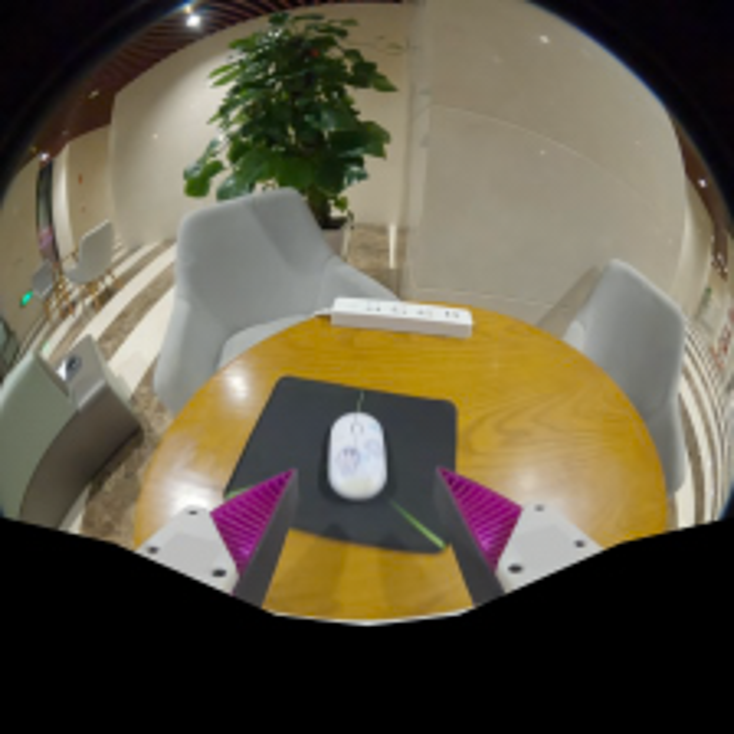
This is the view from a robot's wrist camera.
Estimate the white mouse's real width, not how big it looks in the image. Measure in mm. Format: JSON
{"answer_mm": 58}
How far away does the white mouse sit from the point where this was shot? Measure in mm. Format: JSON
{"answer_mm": 273}
